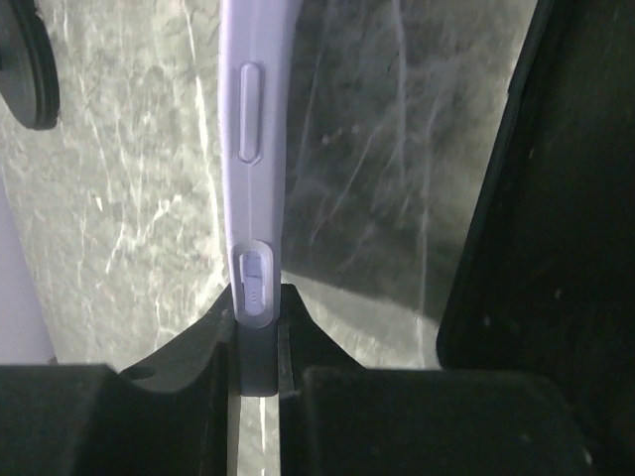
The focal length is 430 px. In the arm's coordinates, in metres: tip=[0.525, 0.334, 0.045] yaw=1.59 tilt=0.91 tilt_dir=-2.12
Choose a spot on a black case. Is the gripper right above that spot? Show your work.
Black case: at (568, 311)
Spot straight below the gripper: (314, 265)
Error right in the picture ~ 0.082 m
Error up in the picture ~ 0.021 m, after correcting for the viewing angle (in raw pixels, the point is below the landing spot)
Picture right, in the arm's axes = (cos(yaw), sin(yaw)) = (cos(1.59), sin(1.59)) = (-0.019, 1.000)
Picture up, in the arm's axes = (-sin(yaw), cos(yaw)) = (-1.000, -0.019)
Move = error right * picture right + error up * picture up = 0.082 * (-0.019, 1.000) + 0.021 * (-1.000, -0.019) = (-0.023, 0.082) m
New position = tip + move = (0.525, 0.334) + (-0.023, 0.082) = (0.502, 0.416) m
Distance to move = sqrt((-0.023)**2 + 0.082**2) = 0.085 m
Lined up (within 0.02 m)? 0.085 >= 0.02, so no
